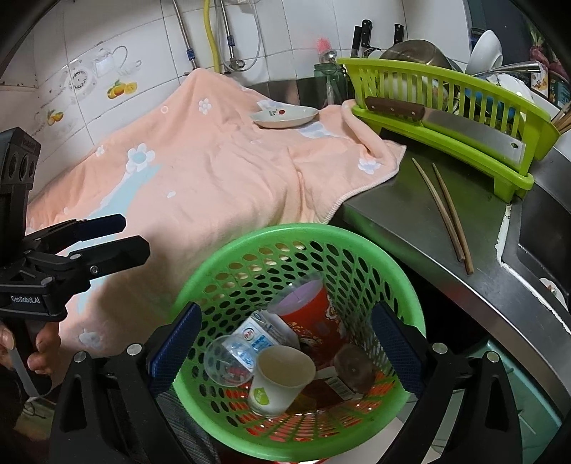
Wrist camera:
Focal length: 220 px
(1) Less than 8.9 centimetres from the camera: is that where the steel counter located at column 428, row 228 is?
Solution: no
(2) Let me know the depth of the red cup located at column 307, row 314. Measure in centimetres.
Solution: approximately 26.3 centimetres
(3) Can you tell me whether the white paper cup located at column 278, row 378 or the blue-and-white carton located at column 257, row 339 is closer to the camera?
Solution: the white paper cup
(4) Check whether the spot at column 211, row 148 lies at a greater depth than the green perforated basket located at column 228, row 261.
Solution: yes
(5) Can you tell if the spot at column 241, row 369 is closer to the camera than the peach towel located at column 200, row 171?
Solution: yes
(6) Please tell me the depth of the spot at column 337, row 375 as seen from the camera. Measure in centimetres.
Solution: approximately 19.7 centimetres
